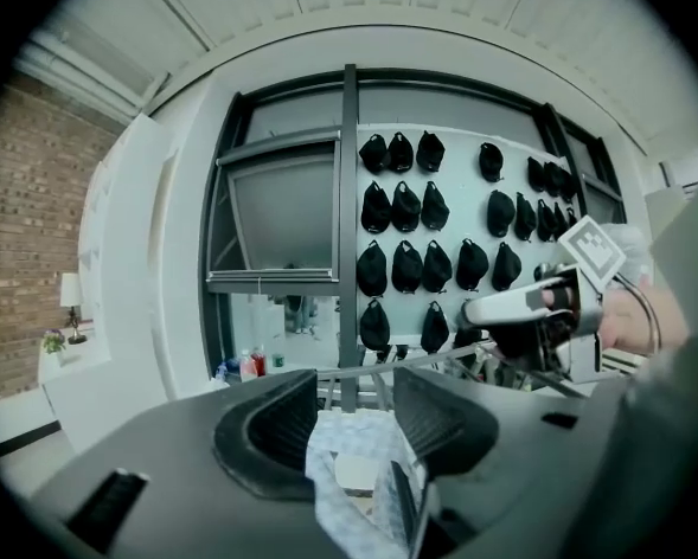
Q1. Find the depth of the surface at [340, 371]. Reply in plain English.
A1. Its depth is about 44.0 cm.

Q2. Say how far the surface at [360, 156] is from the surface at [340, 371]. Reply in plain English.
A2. Approximately 100.2 cm.

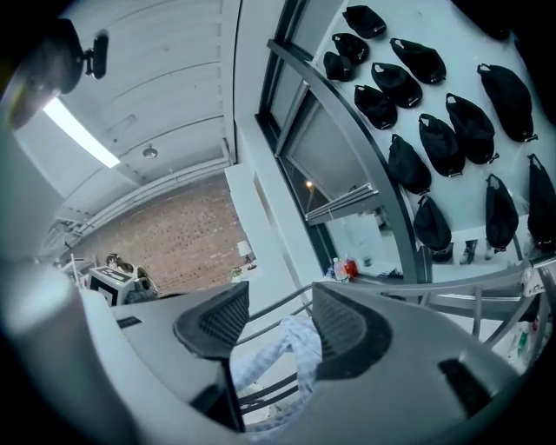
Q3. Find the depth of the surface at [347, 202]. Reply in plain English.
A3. Its depth is about 77.1 cm.

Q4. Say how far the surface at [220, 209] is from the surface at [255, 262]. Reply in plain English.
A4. Approximately 118.3 cm.

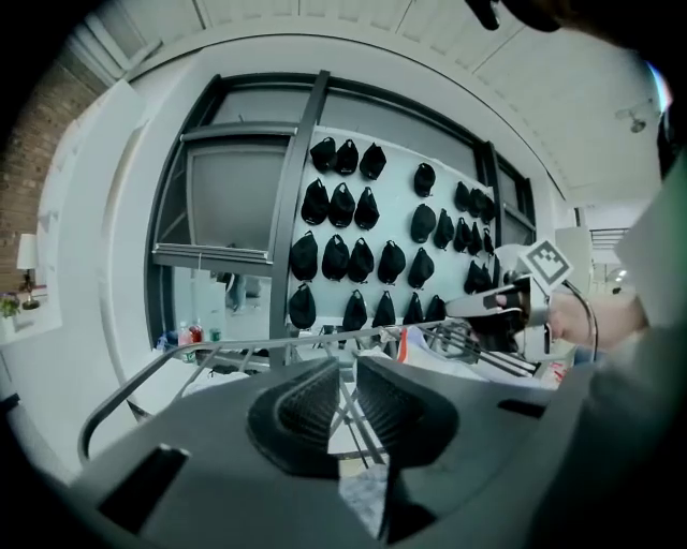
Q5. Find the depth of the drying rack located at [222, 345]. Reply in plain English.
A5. Its depth is about 38.6 cm.

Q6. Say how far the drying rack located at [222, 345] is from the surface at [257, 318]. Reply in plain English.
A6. Approximately 67.3 cm.

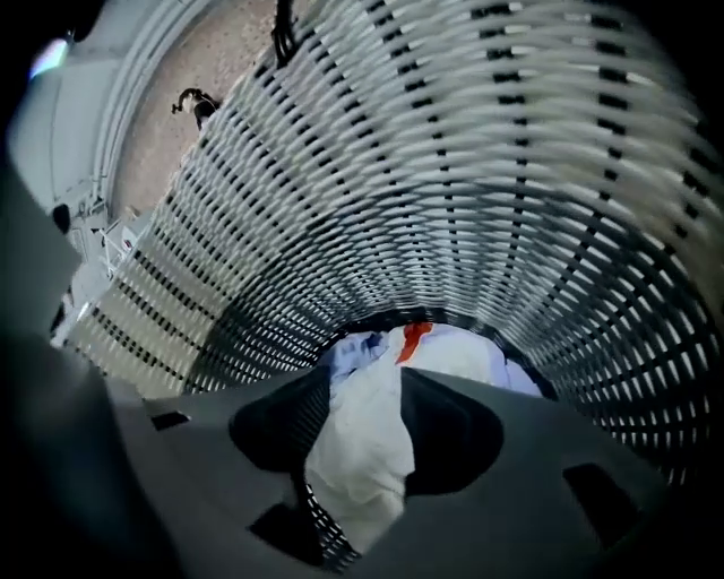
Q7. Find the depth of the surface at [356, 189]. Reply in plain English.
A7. Its depth is about 12.6 cm.

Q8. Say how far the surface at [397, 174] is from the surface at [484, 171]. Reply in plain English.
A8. Approximately 5.7 cm.

